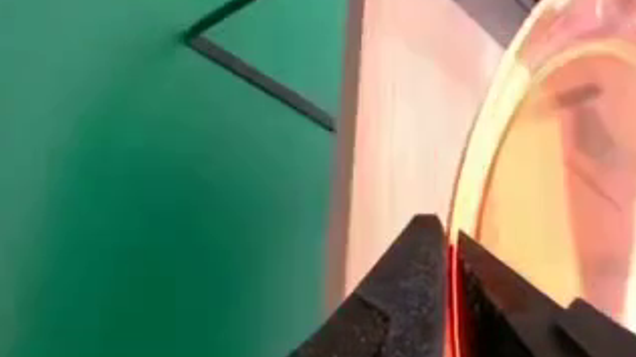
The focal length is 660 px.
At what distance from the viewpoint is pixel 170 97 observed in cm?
37.9

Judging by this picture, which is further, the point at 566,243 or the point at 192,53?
the point at 192,53

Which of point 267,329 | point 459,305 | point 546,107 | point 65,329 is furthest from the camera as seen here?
point 267,329

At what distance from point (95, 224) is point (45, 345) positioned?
0.194 feet

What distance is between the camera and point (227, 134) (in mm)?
404

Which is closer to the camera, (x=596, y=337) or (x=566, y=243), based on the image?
(x=596, y=337)

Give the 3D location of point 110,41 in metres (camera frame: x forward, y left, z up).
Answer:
(0.359, 0.112, 0.075)

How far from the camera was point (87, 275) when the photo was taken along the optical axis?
31.8 centimetres

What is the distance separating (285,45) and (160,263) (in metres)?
0.190

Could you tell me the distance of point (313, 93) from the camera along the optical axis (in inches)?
18.64

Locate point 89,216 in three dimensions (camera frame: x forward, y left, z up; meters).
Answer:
(0.326, 0.108, -0.018)

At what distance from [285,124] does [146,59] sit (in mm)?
107

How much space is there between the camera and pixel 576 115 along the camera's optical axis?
14.1 cm

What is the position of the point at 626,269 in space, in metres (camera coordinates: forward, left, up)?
(0.151, -0.073, -0.021)

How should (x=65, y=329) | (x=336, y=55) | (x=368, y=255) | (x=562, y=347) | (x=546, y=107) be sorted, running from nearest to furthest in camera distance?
(x=562, y=347)
(x=546, y=107)
(x=368, y=255)
(x=65, y=329)
(x=336, y=55)

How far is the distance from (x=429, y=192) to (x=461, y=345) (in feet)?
0.626

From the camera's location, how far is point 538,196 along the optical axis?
13.3cm

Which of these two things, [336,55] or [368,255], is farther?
[336,55]

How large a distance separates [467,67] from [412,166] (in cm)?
9.2

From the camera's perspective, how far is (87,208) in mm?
326

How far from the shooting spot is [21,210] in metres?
0.304

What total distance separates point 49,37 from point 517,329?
1.048 feet

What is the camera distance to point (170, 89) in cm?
38.1
